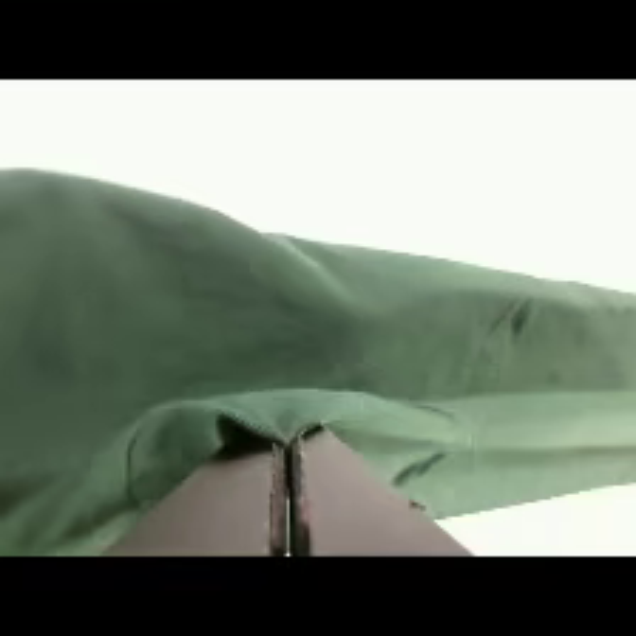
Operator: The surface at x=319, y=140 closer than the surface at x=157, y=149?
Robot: Nope
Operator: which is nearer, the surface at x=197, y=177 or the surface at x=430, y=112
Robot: The surface at x=197, y=177
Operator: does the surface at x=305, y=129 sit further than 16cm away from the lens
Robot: Yep
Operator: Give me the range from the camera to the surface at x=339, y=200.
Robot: 30cm
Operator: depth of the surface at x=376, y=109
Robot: 30cm
